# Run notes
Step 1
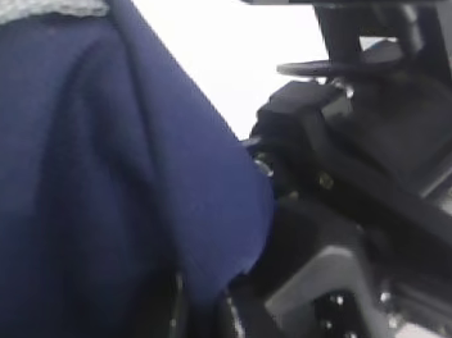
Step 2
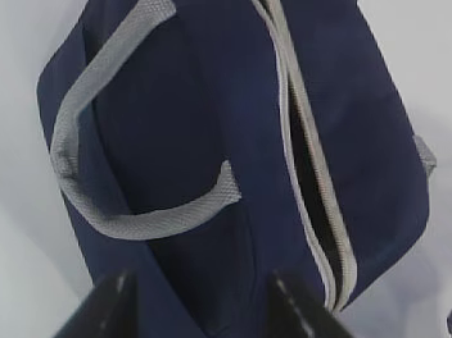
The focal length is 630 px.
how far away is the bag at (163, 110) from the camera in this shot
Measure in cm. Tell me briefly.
Maybe 33.6 cm.

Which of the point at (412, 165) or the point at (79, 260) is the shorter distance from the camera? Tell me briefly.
Closer: the point at (412, 165)

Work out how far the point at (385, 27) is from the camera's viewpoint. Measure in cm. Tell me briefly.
Close to 67.7 cm.

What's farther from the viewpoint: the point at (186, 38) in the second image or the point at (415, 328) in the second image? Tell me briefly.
The point at (415, 328) in the second image, by depth.

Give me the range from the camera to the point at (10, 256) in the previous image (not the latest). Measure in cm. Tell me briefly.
I'd estimate 10.4 cm.

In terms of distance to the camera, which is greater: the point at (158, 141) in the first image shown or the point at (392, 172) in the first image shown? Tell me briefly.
The point at (392, 172) in the first image shown sits farther back.

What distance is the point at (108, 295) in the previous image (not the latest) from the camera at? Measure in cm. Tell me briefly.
Roughly 10.6 cm from the viewpoint.

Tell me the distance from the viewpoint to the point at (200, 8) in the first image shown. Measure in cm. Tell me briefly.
I'd estimate 55.2 cm.

